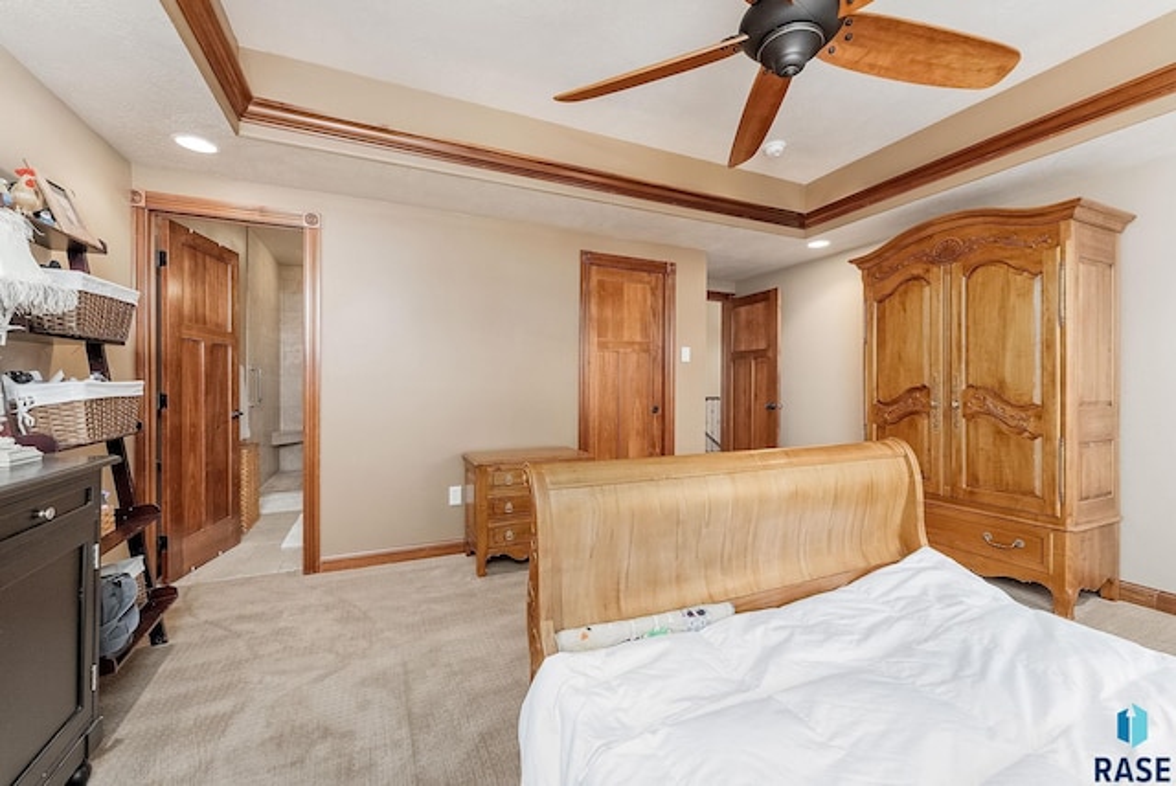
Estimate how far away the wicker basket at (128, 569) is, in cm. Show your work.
Edges: (140, 555), (140, 606)
Real size ≈ 21.2 cm
Size in pixels = 606 − 555 = 51 px
Focal length ≈ 510 px
Distance from the camera = focal length × real size ÷ size in pixels = 510 × 21.2 ÷ 51 = 212.0 cm
